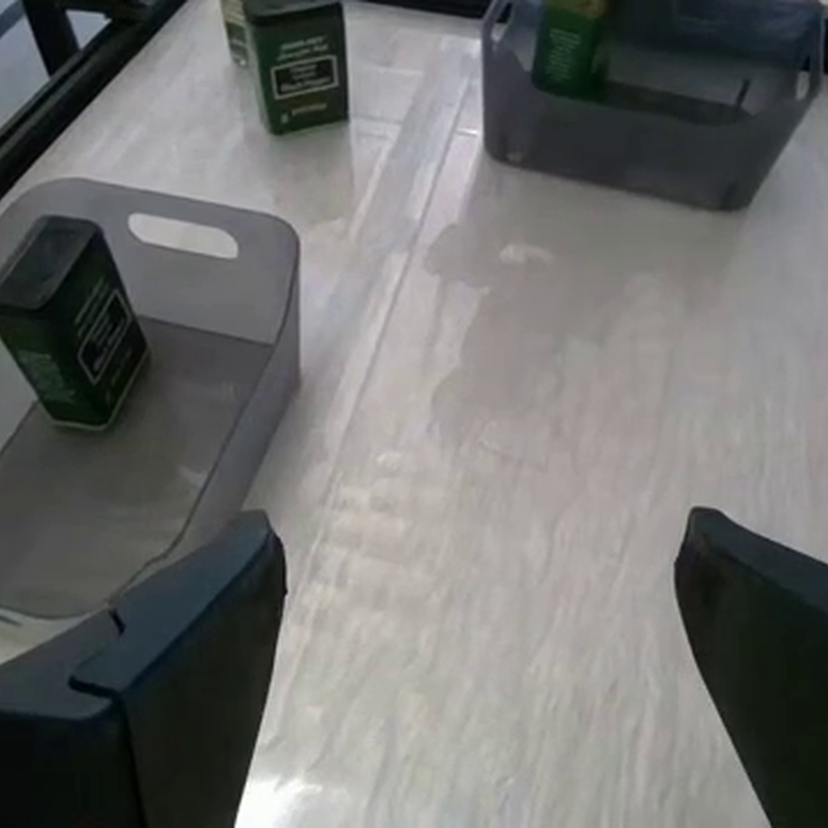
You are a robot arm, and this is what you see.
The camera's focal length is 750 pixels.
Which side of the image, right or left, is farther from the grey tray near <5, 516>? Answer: right
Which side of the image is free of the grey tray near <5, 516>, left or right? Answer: right
